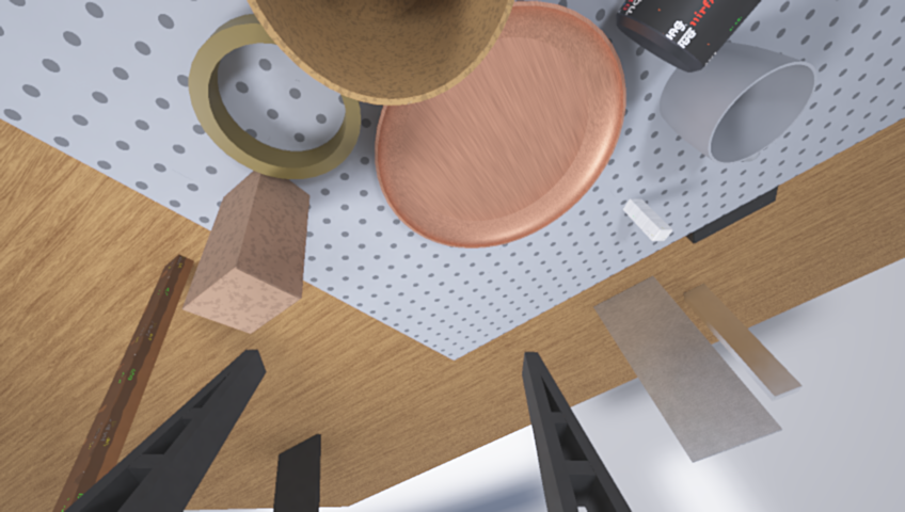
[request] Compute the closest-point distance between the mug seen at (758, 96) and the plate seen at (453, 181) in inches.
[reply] 1.7 inches
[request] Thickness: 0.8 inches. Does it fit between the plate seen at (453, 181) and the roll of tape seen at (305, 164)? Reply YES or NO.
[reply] NO
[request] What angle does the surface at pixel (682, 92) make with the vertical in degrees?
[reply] 5°
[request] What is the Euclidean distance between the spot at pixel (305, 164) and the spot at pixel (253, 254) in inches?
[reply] 3.1 inches
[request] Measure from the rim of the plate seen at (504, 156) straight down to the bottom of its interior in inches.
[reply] 0.6 inches
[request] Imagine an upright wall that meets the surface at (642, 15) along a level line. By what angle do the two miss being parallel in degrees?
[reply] 17°
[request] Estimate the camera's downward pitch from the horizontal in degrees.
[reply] 42°
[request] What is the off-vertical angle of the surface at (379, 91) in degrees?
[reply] 0°
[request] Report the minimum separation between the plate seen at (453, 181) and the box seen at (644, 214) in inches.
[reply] 3.1 inches
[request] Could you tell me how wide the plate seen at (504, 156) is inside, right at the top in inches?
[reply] 7.9 inches
